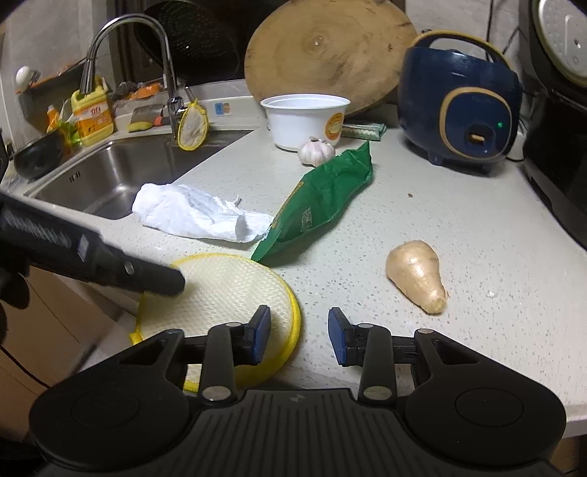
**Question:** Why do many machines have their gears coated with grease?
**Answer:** Grease reduces friction and wear between the moving teeth.

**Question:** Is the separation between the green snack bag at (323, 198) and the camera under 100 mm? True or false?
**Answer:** false

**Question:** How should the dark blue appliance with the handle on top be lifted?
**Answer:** Upright, by its top handle

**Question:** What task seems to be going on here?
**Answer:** A gripper seems to be picking up or moving items on a kitchen counter.

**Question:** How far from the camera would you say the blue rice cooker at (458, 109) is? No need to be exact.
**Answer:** 285 mm

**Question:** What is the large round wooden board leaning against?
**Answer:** The wall behind the counter

